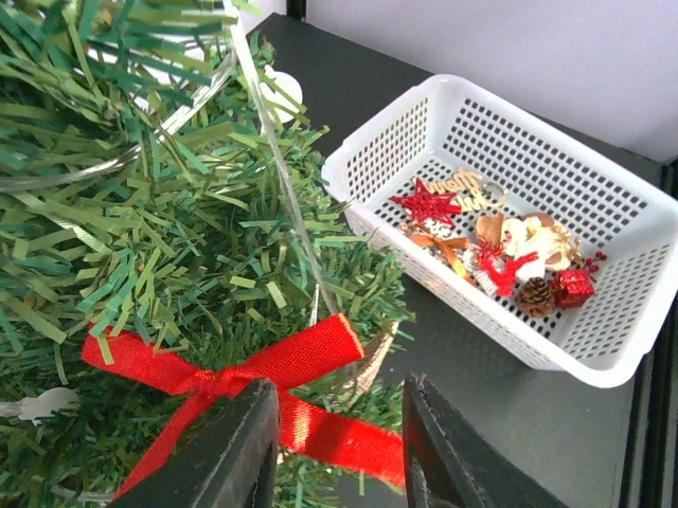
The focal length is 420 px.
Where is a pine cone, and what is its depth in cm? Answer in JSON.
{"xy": [535, 296], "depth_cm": 45.6}
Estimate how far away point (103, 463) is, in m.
0.140
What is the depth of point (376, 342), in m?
0.167
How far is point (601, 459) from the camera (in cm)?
41.4
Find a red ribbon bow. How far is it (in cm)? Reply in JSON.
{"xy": [350, 443], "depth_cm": 10.6}
